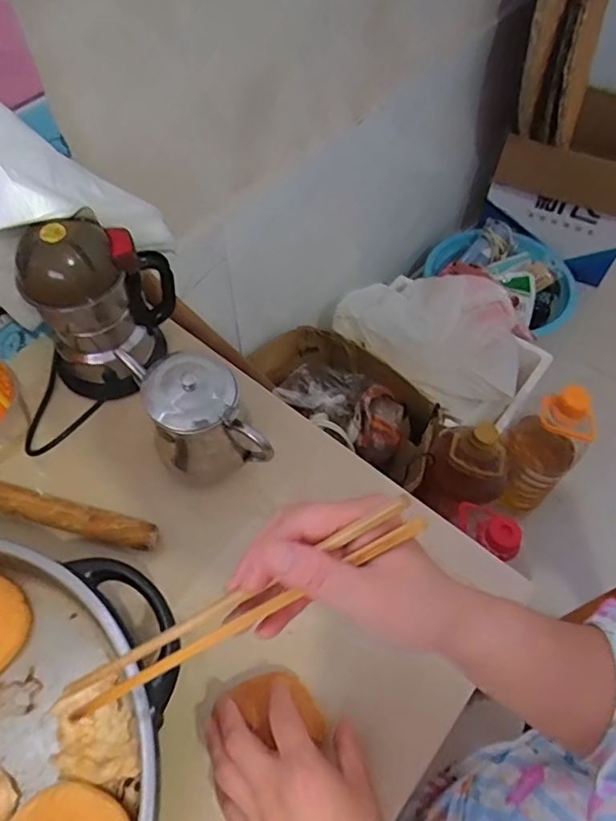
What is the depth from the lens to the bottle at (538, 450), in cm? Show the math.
Edge pixels: (590, 395), (493, 505)
Real span across the line of sight ≈ 29.9 cm
Span in pixels = √((590 − 493)² + (505 − 395)²) = 147 px
Focal length ≈ 560 px
Depth = focal length × real span / span in pixels = 560 × 29.9 / 147 = 113.9 cm
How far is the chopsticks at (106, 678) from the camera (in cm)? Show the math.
Edge pixels: (57, 711), (406, 520)
Real span across the line of sight ≈ 21.5 cm
Span in pixels = √((406 − 57)² + (711 − 520)²) = 398 px
Depth = focal length × real span / span in pixels = 560 × 21.5 / 398 = 30.3 cm
